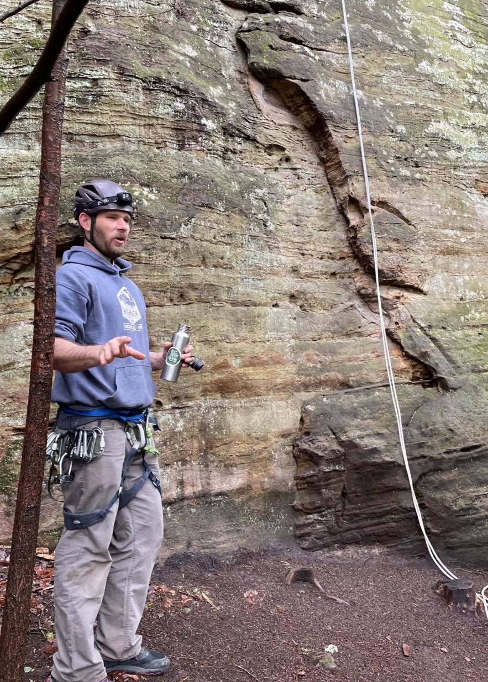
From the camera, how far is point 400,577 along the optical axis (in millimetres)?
5392

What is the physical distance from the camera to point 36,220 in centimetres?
274

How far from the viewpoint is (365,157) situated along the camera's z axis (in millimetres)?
6567

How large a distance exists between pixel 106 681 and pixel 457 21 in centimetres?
840

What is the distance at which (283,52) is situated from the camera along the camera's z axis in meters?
6.41

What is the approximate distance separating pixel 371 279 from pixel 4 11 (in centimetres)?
426

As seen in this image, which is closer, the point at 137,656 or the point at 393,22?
the point at 137,656

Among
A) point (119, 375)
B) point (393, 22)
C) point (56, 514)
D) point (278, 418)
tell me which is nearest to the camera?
point (119, 375)

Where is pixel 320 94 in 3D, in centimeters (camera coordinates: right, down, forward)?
(83, -266, 649)

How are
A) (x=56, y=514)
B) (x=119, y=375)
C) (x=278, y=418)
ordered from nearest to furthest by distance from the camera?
1. (x=119, y=375)
2. (x=56, y=514)
3. (x=278, y=418)

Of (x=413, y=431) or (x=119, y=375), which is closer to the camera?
(x=119, y=375)

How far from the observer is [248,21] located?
6.39 meters

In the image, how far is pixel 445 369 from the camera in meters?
6.16

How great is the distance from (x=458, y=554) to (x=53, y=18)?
212 inches

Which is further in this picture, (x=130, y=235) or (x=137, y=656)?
(x=130, y=235)

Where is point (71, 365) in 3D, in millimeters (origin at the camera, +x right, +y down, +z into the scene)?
(-875, 125, 3054)

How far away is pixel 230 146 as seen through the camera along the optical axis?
19.7ft

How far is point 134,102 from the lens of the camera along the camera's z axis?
17.7 ft

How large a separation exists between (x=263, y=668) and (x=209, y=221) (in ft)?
12.0

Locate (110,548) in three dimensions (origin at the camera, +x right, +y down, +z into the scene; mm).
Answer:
(-796, 1232, 3616)

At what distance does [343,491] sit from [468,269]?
294cm

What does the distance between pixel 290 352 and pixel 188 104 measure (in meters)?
2.57

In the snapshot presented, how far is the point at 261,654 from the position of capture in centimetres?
401
